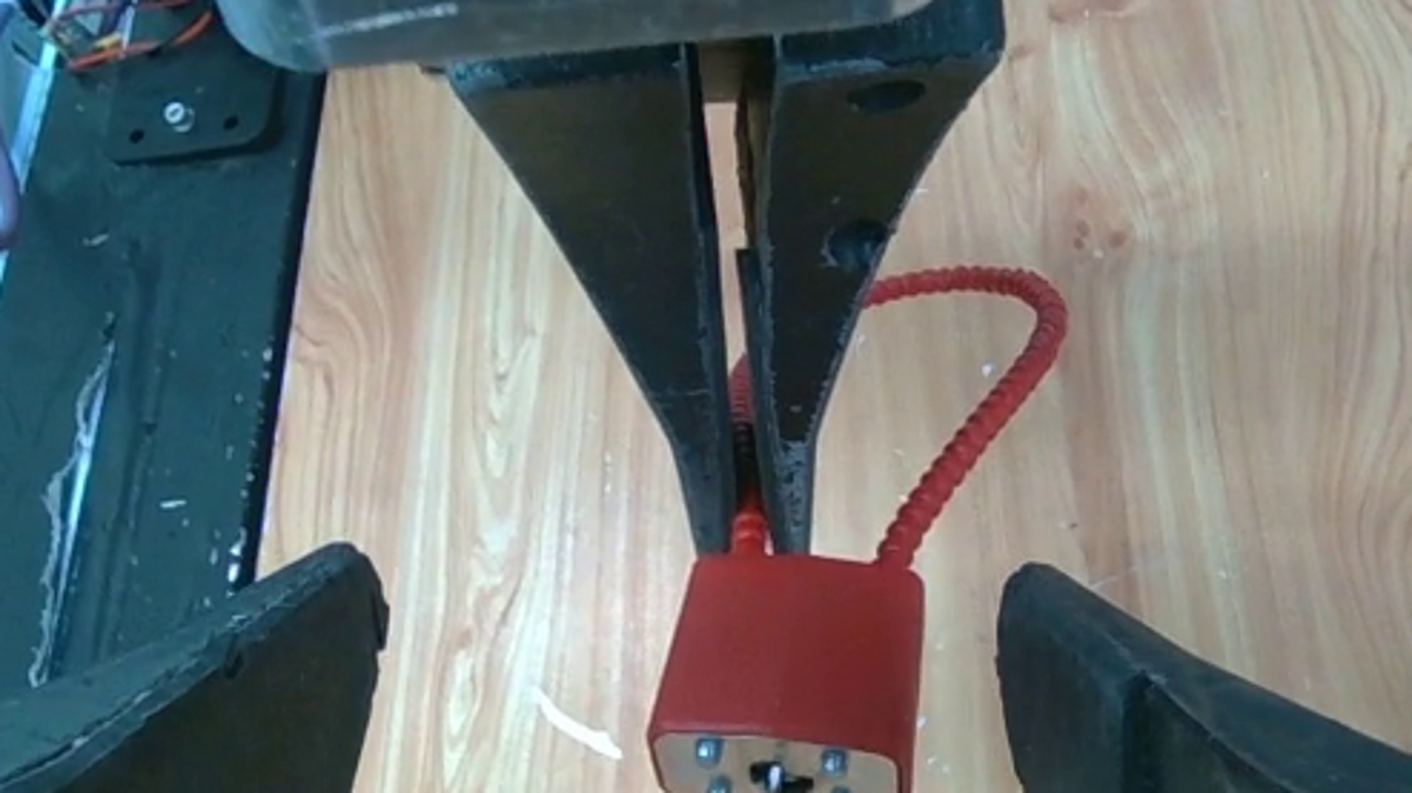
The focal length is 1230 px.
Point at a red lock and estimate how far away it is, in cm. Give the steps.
Position in the image: (791, 682)
Edge pixels: (666, 671), (917, 700)
Apparent size = sqrt((917 - 666)**2 + (700 - 671)**2) = 253 px
Real size ~ 3.2 cm
Depth = focal length * real size / apparent size = 1230 * 3.2 / 253 = 15.6 cm
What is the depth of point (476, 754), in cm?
36.0
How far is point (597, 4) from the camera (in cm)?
6.5
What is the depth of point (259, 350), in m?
0.430
